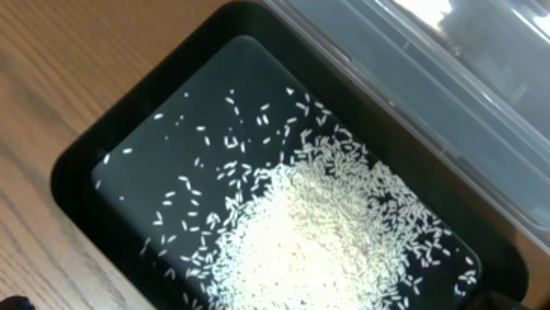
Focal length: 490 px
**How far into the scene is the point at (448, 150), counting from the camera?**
35.1 cm.

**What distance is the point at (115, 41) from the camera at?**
35.0 cm.

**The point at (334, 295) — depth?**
33.8 cm.

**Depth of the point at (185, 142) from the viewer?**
34.3 cm.

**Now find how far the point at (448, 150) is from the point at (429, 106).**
4.4 cm.

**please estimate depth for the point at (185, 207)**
33.6 cm.

